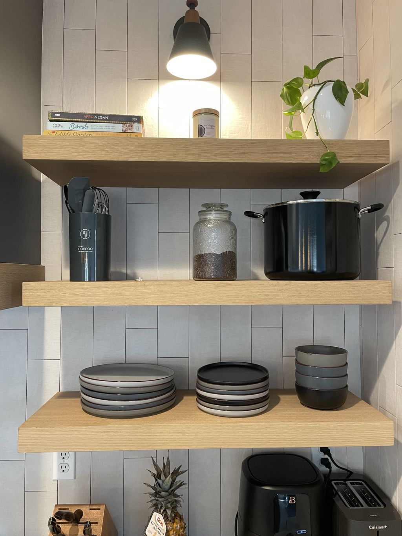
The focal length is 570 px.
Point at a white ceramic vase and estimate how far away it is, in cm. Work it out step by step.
Position in the image: (327, 113)
Edge pixels: (312, 87), (342, 139)
Size in pixels = sqrt((342 - 312)^2 + (139 - 87)^2) = 60 px
Actual size: about 16.8 cm
Depth = focal length * actual size / size in pixels = 570 * 16.8 / 60 = 159.6 cm
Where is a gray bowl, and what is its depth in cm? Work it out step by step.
Position in the image: (321, 355)
Edge pixels: (295, 353), (347, 357)
Size in pixels = sqrt((347 - 295)^2 + (357 - 353)^2) = 52 px
Actual size: about 14.4 cm
Depth = focal length * actual size / size in pixels = 570 * 14.4 / 52 = 157.8 cm
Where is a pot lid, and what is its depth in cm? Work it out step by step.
Position in the image: (312, 199)
Edge pixels: (265, 207), (358, 201)
Size in pixels = sqrt((358 - 265)^2 + (207 - 201)^2) = 93 px
Actual size: about 25.6 cm
Depth = focal length * actual size / size in pixels = 570 * 25.6 / 93 = 156.9 cm
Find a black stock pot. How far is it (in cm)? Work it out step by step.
Position in the image: (312, 237)
Edge pixels: (264, 244), (382, 207)
Size in pixels = sqrt((382 - 264)^2 + (244 - 207)^2) = 124 px
Actual size: about 33.4 cm
Depth = focal length * actual size / size in pixels = 570 * 33.4 / 124 = 153.5 cm
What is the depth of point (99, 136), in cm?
153.7
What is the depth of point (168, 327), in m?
1.786
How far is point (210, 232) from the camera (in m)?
1.581
